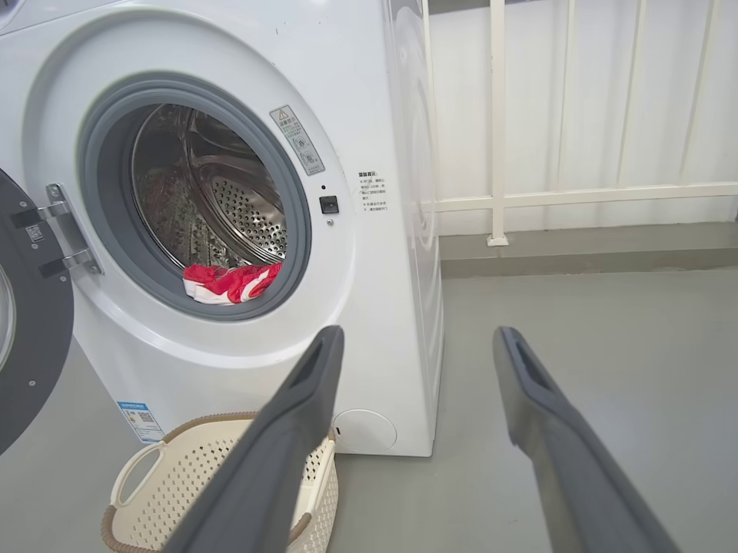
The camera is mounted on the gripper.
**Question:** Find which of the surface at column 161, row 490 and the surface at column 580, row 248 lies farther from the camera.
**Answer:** The surface at column 580, row 248.

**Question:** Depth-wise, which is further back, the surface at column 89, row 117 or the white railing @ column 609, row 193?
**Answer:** The white railing @ column 609, row 193.

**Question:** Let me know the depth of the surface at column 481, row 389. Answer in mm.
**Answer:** 706 mm.

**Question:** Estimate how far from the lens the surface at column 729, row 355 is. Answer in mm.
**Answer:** 654 mm.

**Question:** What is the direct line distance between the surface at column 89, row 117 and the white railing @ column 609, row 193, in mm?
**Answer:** 1139 mm.

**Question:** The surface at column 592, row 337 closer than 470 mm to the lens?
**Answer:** No.

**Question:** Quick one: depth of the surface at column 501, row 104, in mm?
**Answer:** 876 mm.

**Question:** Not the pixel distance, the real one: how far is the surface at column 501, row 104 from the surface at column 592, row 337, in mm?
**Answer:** 584 mm.

